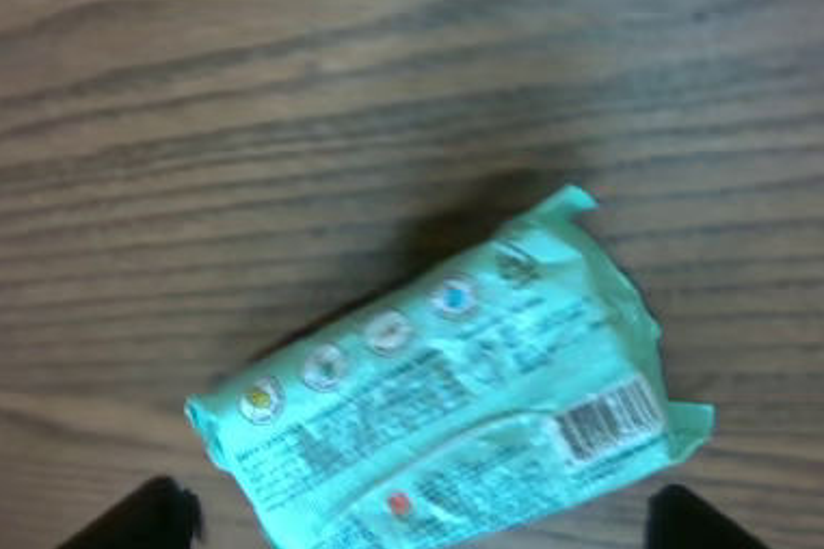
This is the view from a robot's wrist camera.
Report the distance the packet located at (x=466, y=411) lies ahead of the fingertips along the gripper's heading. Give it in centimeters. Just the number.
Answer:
7.7
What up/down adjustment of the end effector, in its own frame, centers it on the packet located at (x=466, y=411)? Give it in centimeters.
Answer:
down: 3.9
